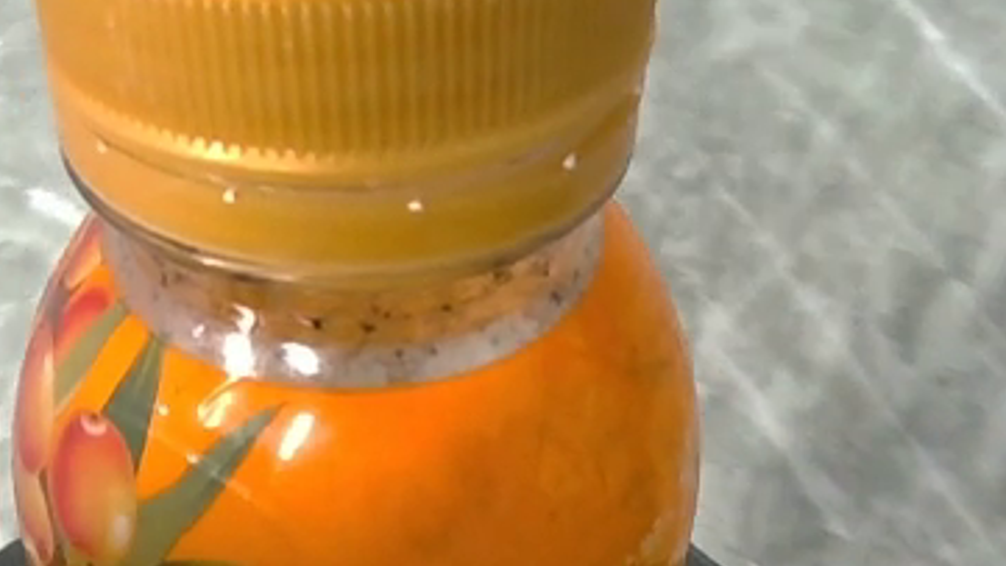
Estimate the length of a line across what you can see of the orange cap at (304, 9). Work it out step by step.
True size ≈ 3.9 cm
Endpoints: (37, 9), (653, 9)
Size in the image = 653 - 37 = 616 px
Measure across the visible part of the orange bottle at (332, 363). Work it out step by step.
True size ≈ 5.6 cm
Endpoints: (26, 363), (686, 363)
Size in the image = 686 - 26 = 660 px
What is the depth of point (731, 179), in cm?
33.7
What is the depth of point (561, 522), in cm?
8.2
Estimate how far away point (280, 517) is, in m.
0.077
